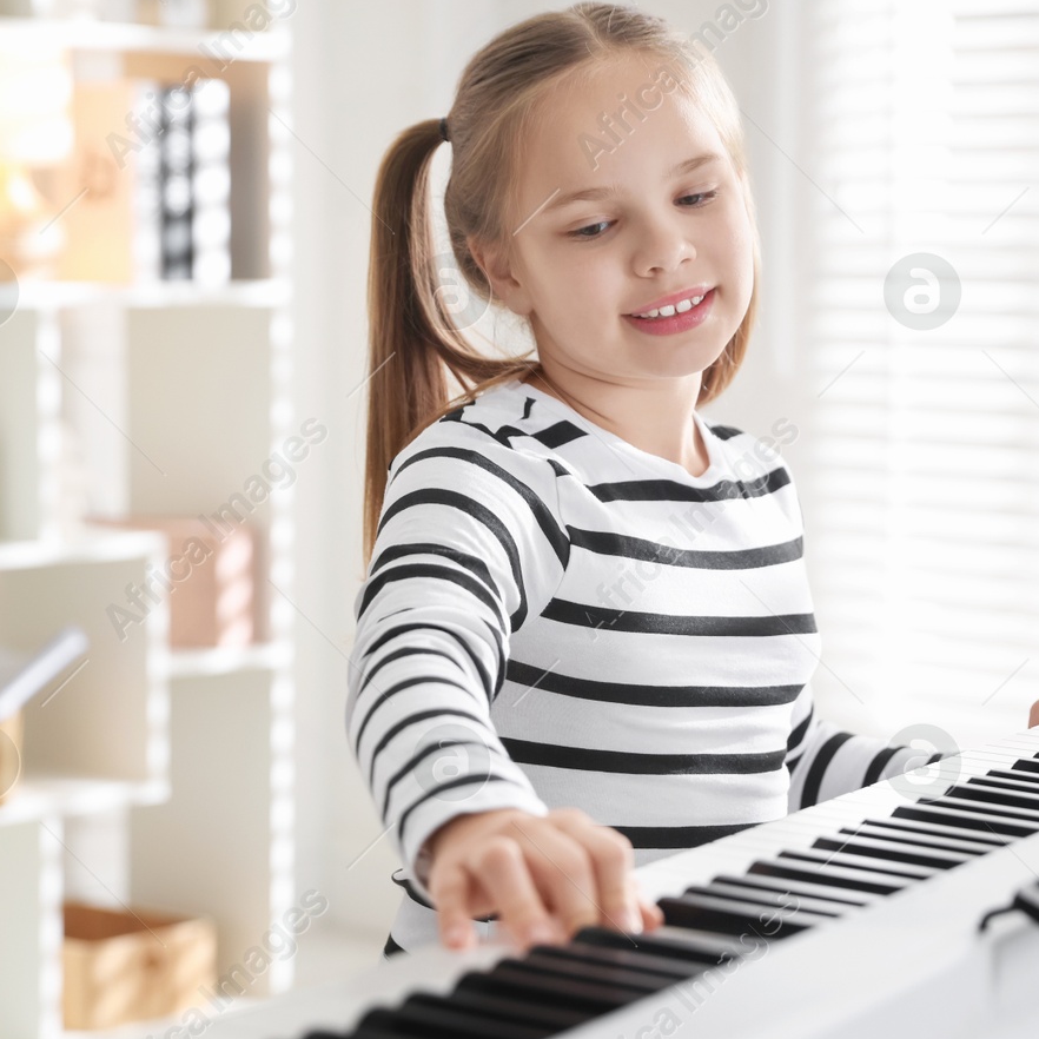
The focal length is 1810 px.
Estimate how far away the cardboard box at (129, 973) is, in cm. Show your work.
Edge pixels: (61, 961), (216, 961)
Actual size ~ 22.7 cm
Apparent size = 216 - 61 = 155 px
Depth = focal length * actual size / apparent size = 1810 * 22.7 / 155 = 265.1 cm
